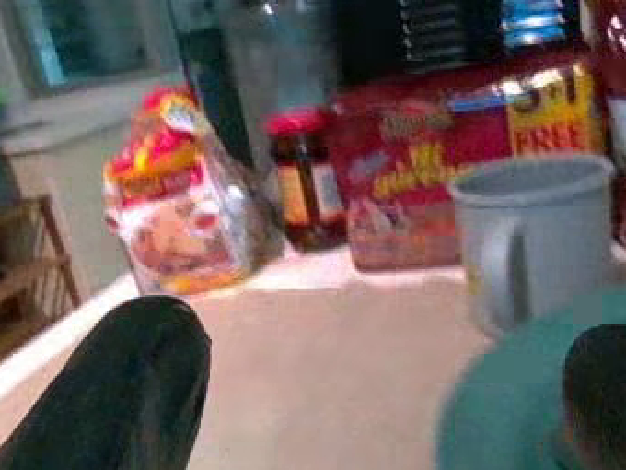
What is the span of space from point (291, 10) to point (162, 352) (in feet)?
1.786

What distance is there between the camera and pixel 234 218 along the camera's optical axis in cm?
53.9

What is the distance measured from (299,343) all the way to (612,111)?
22.7 centimetres

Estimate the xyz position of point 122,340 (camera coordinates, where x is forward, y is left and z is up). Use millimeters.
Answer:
(86, 22, -12)

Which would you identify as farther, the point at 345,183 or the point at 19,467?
the point at 345,183

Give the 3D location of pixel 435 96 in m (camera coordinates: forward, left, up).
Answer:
(0.469, -0.076, 0.085)

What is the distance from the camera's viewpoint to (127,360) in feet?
0.268

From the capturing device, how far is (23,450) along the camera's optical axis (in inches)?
2.64

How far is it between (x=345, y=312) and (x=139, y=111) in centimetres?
22.8

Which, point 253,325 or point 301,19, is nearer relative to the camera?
point 253,325

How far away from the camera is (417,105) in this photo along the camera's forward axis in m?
0.472

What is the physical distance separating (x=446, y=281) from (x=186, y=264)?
189mm

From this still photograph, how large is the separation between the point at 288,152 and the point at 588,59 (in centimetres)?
22.6

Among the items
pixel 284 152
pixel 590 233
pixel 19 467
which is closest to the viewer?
pixel 19 467

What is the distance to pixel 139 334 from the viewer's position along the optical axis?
88 millimetres

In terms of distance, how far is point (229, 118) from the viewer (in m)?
0.622

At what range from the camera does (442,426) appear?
0.264 m

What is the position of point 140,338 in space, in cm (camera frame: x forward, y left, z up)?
(8.8, 2.0, -1.2)

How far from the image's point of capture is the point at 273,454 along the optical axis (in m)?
0.320

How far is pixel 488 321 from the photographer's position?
1.239 feet

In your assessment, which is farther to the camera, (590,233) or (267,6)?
(267,6)

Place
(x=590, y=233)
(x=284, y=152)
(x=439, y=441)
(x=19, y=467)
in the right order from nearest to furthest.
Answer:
1. (x=19, y=467)
2. (x=439, y=441)
3. (x=590, y=233)
4. (x=284, y=152)

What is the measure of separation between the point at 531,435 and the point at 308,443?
0.100 meters
